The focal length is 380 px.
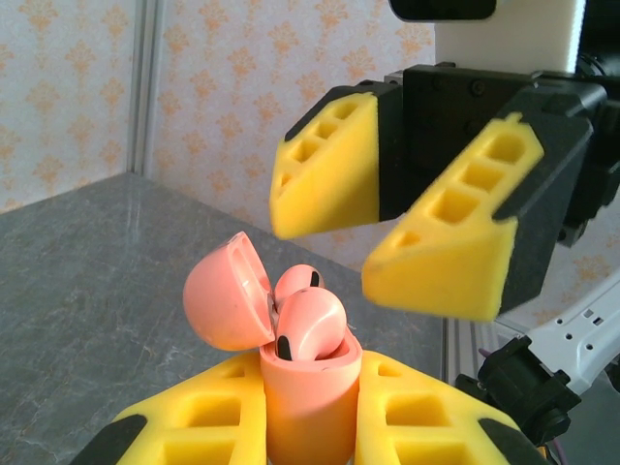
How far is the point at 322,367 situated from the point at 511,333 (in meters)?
0.742

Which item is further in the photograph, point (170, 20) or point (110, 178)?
point (110, 178)

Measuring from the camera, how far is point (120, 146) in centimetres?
80.9

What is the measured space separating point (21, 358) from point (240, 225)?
426mm

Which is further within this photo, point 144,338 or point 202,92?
point 202,92

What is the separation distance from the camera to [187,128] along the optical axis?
31.39 inches

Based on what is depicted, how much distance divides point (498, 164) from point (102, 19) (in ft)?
2.495

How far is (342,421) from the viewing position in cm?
7.2

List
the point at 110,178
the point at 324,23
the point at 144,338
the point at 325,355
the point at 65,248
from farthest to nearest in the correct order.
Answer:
the point at 110,178
the point at 324,23
the point at 65,248
the point at 144,338
the point at 325,355

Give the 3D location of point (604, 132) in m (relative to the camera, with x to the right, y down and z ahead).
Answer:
(0.092, -0.031, 0.116)

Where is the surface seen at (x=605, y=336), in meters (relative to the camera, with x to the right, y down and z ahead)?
(0.288, 0.099, 0.362)

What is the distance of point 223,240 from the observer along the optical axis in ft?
2.265

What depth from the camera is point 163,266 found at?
23.00 inches

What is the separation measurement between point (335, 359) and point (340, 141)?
88 millimetres

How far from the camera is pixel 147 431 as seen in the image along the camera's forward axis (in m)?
0.057

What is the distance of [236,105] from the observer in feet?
2.434

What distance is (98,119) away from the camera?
0.722 meters

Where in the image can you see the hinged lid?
[221, 299]
